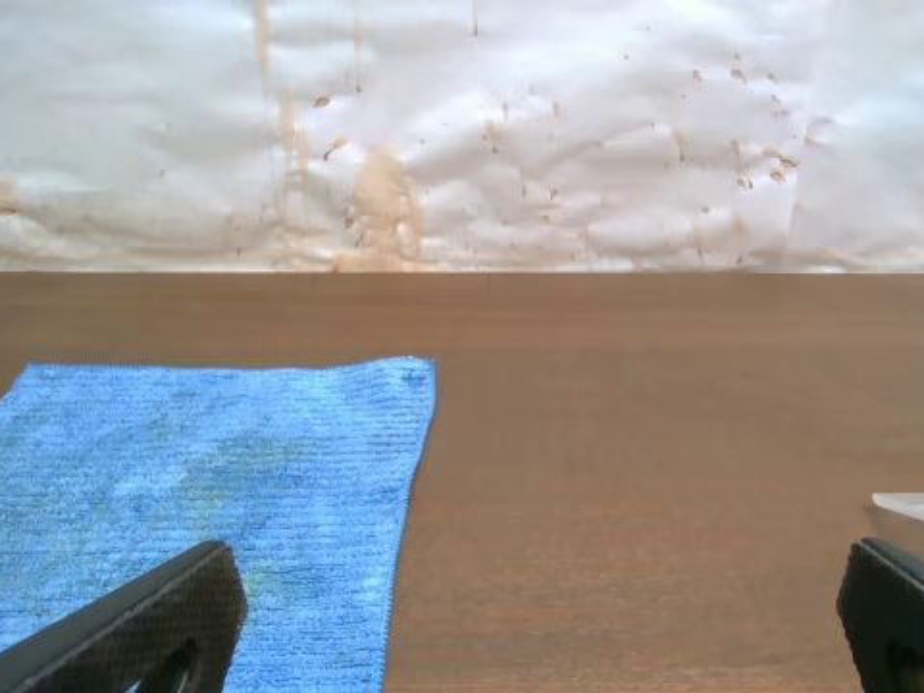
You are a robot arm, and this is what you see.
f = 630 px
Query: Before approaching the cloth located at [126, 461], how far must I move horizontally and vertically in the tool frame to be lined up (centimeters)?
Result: 25.1 cm left, 15.0 cm down
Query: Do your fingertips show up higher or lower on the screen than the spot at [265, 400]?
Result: lower
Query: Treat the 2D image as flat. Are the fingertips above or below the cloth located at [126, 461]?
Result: below
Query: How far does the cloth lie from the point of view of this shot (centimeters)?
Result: approximately 36.8 cm
